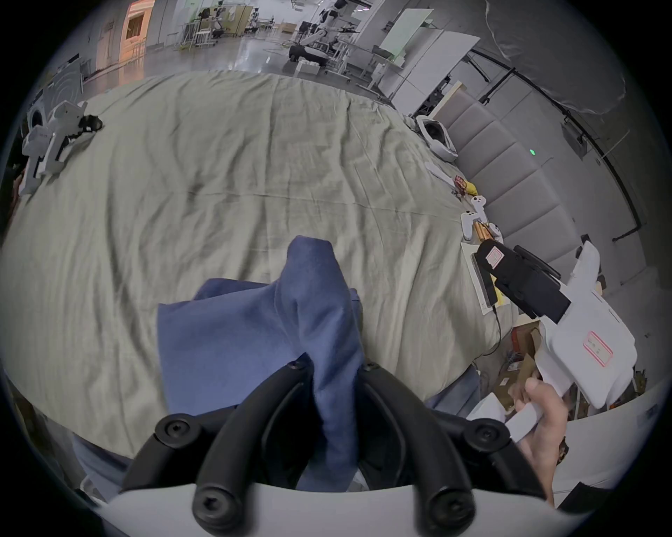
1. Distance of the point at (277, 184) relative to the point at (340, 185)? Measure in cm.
12.5cm
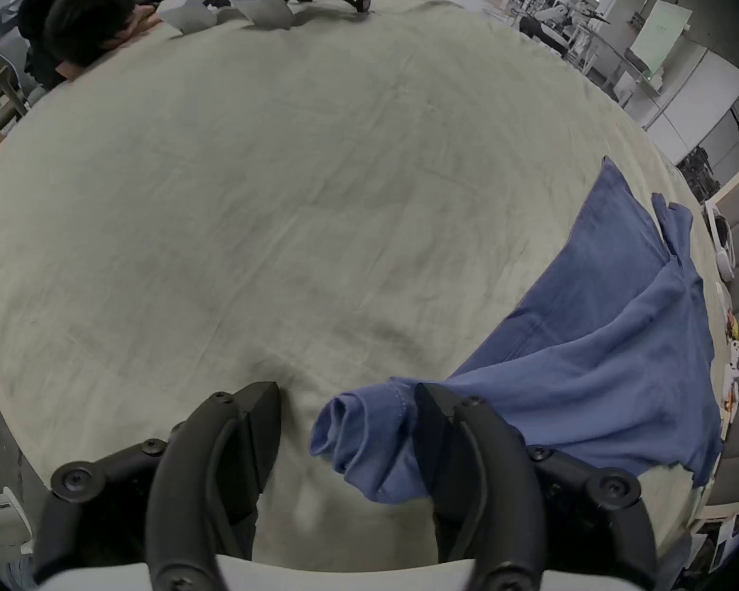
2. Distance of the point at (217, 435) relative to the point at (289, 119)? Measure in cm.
19.2cm
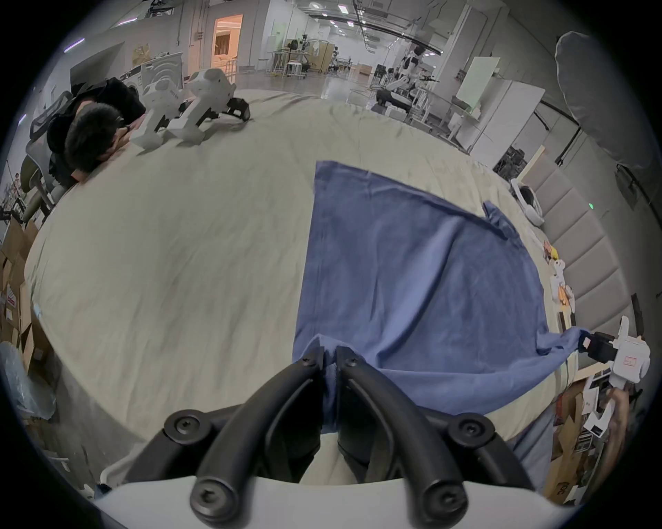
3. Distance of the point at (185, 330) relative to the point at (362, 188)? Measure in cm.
34.3cm
